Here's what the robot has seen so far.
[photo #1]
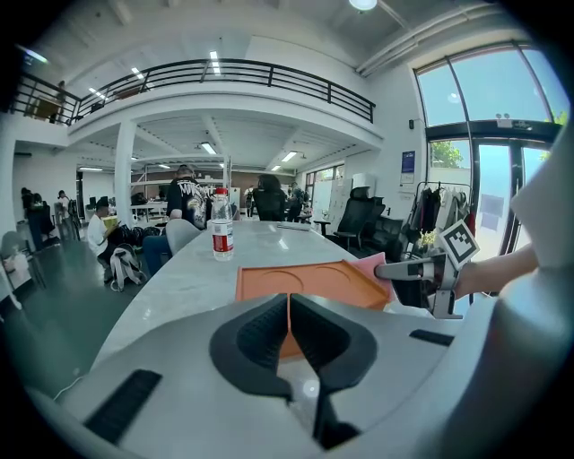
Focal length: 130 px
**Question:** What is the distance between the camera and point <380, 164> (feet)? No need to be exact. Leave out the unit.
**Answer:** 9

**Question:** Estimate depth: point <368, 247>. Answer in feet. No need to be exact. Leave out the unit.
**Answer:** 9

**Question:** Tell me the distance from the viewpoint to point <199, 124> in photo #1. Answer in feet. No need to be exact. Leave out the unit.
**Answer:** 8

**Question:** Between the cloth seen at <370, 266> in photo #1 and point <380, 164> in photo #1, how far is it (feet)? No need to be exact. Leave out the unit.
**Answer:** 11

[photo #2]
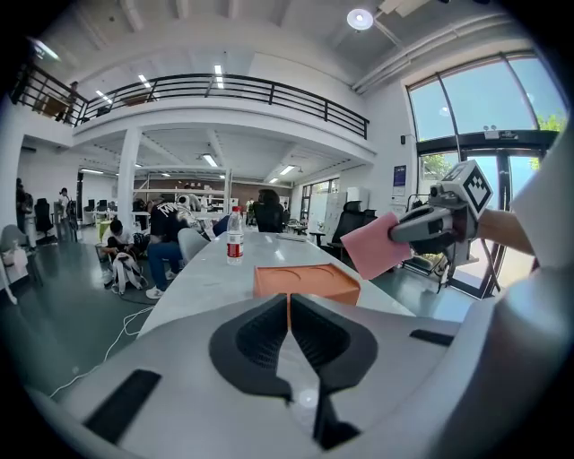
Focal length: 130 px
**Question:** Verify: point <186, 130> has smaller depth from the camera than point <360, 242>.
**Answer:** No.

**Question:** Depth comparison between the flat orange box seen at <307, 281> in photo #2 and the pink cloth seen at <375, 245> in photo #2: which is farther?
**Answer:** flat orange box

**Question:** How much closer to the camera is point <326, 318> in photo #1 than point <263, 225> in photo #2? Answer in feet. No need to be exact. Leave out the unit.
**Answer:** 5

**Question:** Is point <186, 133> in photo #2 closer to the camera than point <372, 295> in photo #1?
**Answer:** No.

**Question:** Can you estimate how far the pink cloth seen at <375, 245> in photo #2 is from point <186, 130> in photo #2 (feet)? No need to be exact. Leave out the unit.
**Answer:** 13

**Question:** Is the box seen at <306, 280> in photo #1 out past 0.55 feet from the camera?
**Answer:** Yes.

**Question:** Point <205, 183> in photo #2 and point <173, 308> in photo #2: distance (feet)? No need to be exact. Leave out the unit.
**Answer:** 18

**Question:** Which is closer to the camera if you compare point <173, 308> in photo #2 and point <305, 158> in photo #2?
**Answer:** point <173, 308> in photo #2

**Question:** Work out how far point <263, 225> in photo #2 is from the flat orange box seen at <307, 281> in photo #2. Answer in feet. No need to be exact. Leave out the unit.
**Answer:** 4

